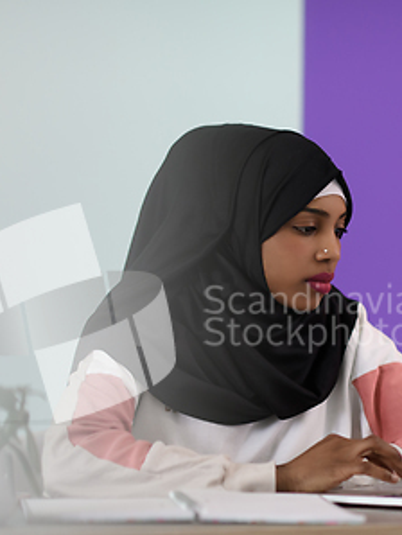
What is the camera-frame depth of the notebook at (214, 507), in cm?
362.5
